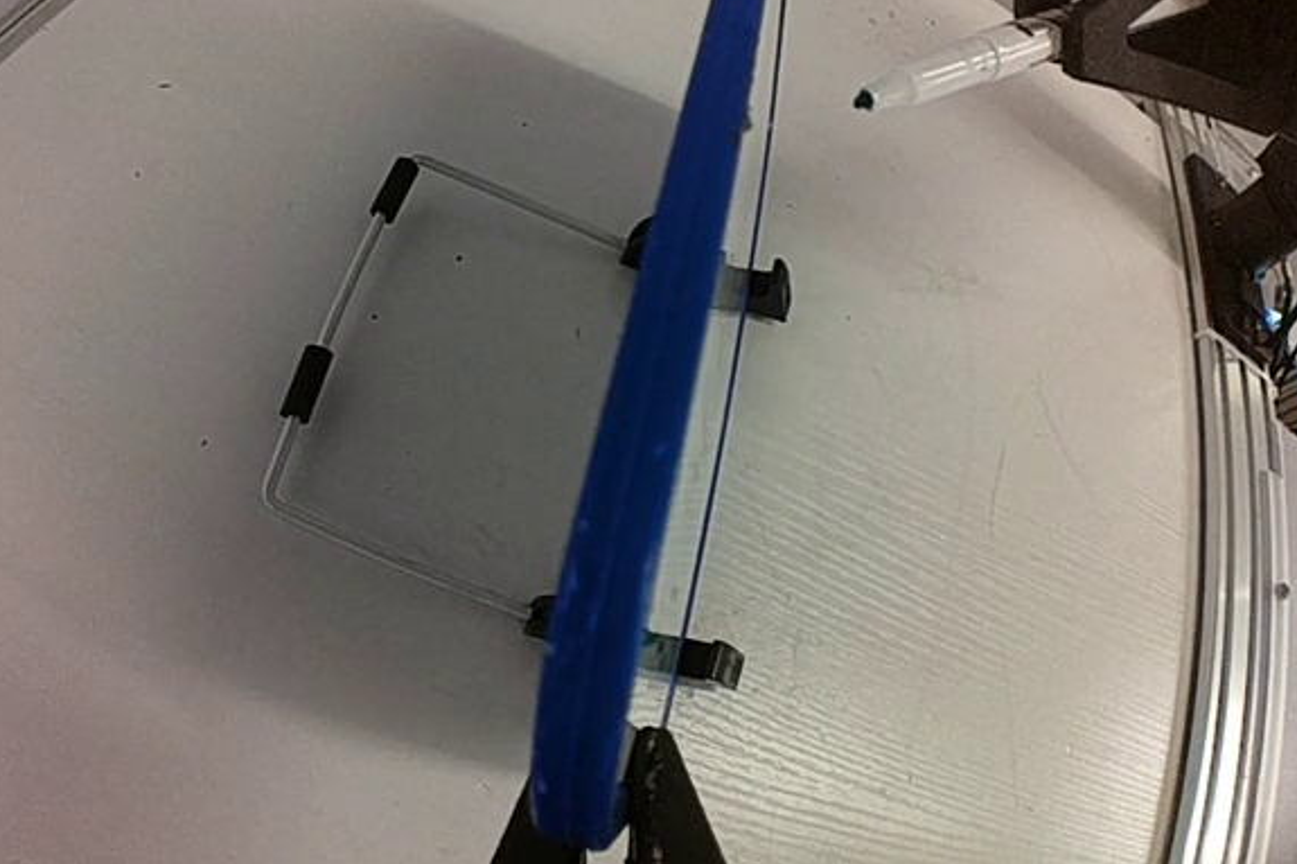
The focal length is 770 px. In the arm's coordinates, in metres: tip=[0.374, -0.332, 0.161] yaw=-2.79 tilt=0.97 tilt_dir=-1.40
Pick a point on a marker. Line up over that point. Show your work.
Marker: pixel (1018, 46)
Where the gripper would land: (497, 749)
Error right in the picture ≈ 0.068 m
Error up in the picture ≈ 0.112 m
Picture right, in the arm's axes = (cos(yaw), sin(yaw)) = (cos(-2.79), sin(-2.79)) = (-0.939, -0.344)
Picture up, in the arm's axes = (-sin(yaw), cos(yaw)) = (0.344, -0.939)
Move = error right × picture right + error up × picture up = 0.068 × (-0.939, -0.344) + 0.112 × (0.344, -0.939) = (-0.025, -0.129) m
Goal = tip + move = (0.374, -0.332) + (-0.025, -0.129) = (0.349, -0.461) m
Distance to move = √((-0.025)² + (-0.129)²) = 0.131 m
Already lined up (within 0.02 m)? 0.131 ≥ 0.02, so no
